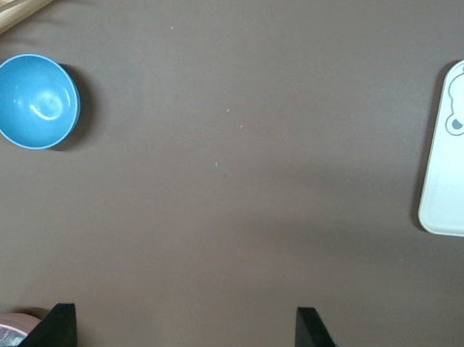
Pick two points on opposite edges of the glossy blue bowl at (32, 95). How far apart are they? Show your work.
Actual size ≈ 13.4 cm
Opposite edges: (1, 133), (63, 70)
Apparent size = sqrt((63 - 1)^2 + (133 - 70)^2) = 88 px
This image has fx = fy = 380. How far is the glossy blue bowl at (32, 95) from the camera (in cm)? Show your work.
Depth = focal length * actual size / apparent size = 380 * 13.4 / 88 = 57.9 cm
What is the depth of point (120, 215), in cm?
61.7
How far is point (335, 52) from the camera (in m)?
0.557
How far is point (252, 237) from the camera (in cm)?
61.3
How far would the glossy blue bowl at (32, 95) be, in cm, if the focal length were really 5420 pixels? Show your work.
Depth = focal length * actual size / apparent size = 5420 * 13.4 / 88 = 825.3 cm
